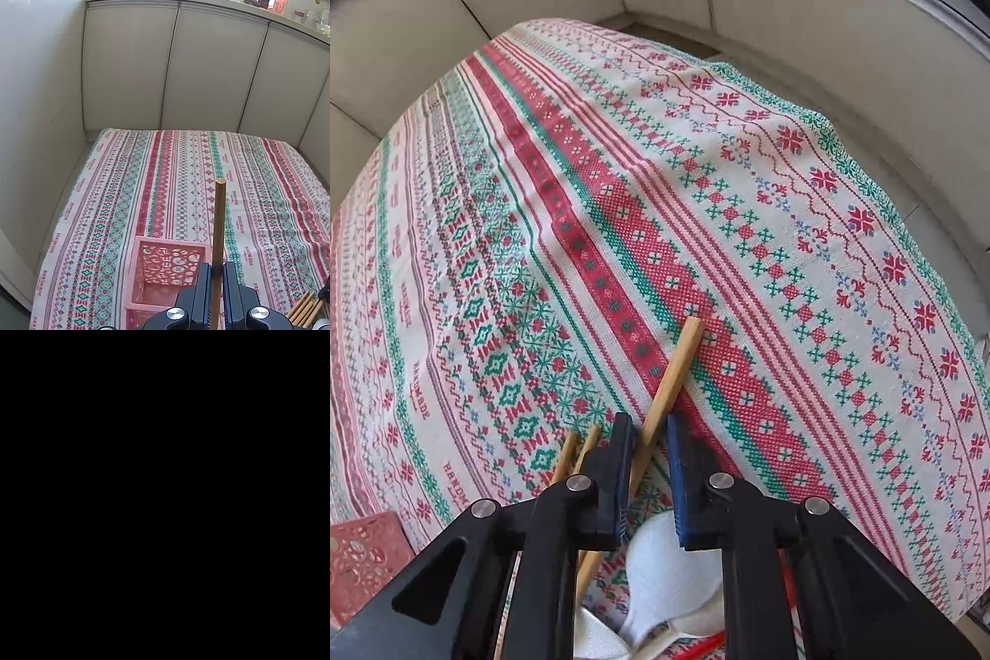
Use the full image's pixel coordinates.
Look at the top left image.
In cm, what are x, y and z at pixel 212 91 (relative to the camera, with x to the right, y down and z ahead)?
(21.2, -35.7, 104.4)

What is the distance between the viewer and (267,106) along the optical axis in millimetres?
1071

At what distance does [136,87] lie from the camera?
1038 mm

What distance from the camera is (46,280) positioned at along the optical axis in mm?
266

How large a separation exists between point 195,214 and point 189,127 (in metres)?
0.813

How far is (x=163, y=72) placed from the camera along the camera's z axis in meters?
0.997

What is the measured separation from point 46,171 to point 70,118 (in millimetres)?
296

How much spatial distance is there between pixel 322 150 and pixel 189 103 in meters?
0.721

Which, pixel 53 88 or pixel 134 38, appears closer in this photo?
pixel 53 88

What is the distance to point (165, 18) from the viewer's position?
84.8cm

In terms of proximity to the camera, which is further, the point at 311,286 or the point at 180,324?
the point at 311,286

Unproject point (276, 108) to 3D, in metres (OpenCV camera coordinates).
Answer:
(0.561, -0.320, 1.073)

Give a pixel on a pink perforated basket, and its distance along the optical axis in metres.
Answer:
(165, 276), 0.259 metres

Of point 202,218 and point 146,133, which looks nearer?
point 202,218

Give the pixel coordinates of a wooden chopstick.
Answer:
[218,225]

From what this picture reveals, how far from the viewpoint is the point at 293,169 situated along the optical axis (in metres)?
0.546

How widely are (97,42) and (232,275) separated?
1078 millimetres

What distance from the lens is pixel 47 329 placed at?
0.209 meters

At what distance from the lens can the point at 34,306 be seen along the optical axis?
23.3 cm
